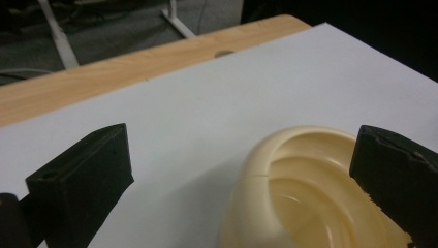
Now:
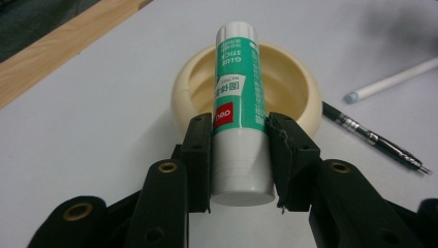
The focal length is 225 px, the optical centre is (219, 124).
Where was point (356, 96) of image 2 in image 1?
out of view
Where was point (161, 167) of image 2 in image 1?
on the gripper
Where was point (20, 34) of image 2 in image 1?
[103, 45]
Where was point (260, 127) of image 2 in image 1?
moved
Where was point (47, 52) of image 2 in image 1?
[119, 69]
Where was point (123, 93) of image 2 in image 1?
[174, 133]
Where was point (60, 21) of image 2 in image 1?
[138, 44]
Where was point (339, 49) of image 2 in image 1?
hidden
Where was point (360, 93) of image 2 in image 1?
out of view
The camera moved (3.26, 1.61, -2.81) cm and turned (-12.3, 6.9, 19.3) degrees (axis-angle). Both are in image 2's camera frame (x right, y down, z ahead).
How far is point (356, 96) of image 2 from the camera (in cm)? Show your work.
Same point in image 1: out of view, so can't triangulate
Depth ≈ 25.2 cm
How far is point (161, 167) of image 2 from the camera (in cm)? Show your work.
Same point in image 1: it moves with the camera, so can't triangulate
Depth ≈ 6.7 cm
